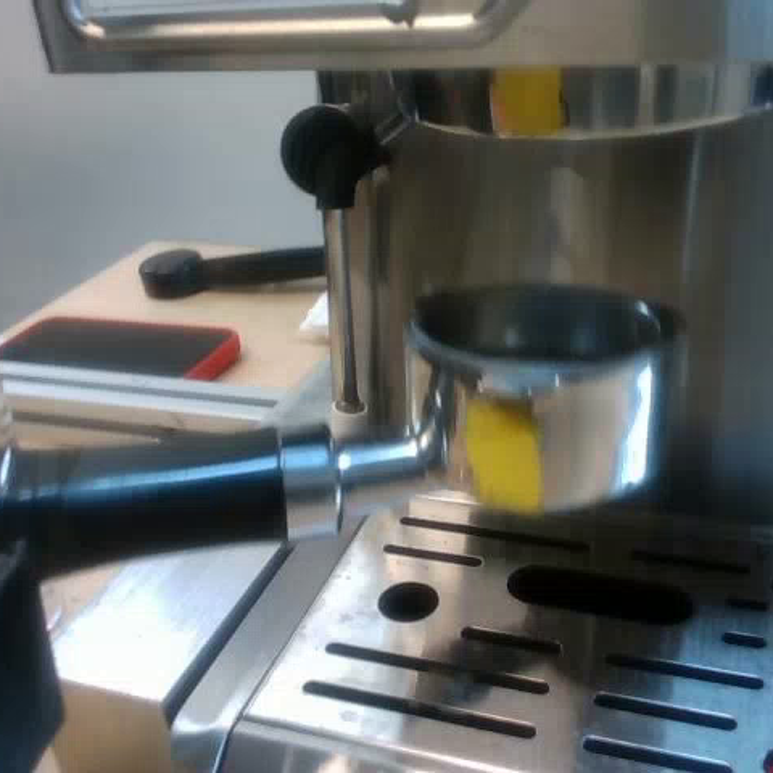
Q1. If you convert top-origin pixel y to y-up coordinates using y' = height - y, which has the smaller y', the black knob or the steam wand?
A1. the steam wand

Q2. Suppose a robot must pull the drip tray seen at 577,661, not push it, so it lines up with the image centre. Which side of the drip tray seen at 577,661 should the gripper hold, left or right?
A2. left

